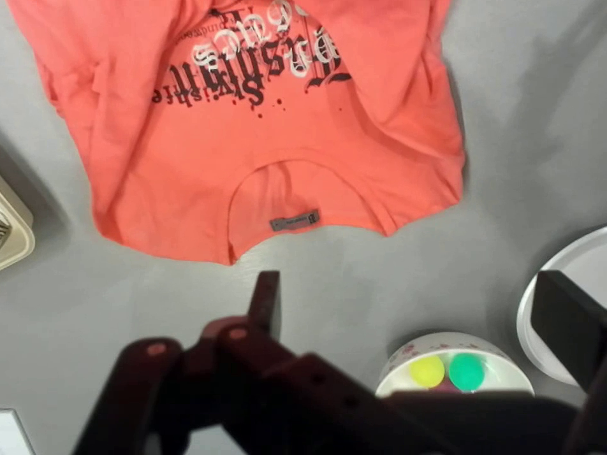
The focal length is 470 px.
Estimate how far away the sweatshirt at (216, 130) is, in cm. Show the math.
Physical span ~ 37.5 cm
Edge pixels: (69, 130), (460, 130)
Span in the image = 460 - 69 = 391 px
Depth = focal length * physical span / span in the image = 470 * 37.5 / 391 = 45.1 cm
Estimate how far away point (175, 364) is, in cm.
10.4
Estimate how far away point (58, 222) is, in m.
0.53
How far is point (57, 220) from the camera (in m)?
0.53
